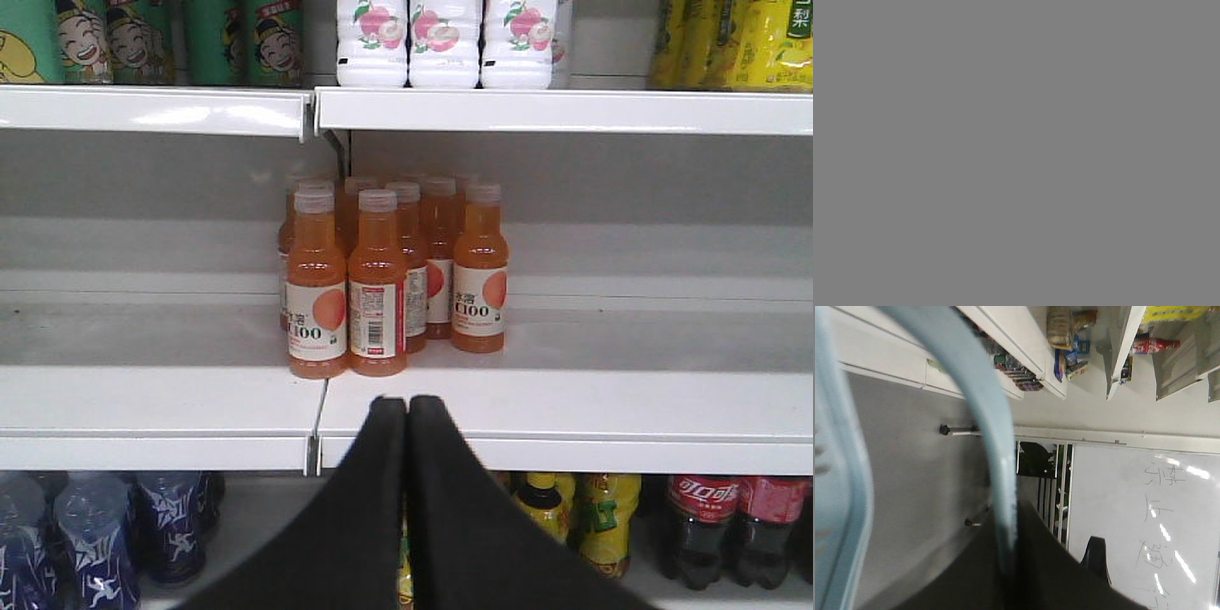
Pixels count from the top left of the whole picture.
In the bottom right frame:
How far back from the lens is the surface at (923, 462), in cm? 168.8
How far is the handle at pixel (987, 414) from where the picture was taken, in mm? 78
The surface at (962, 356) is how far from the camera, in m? 0.073
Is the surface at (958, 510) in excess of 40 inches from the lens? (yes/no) Yes.
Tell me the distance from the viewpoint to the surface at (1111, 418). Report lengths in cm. 220.7
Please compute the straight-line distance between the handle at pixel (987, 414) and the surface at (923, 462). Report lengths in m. 1.678
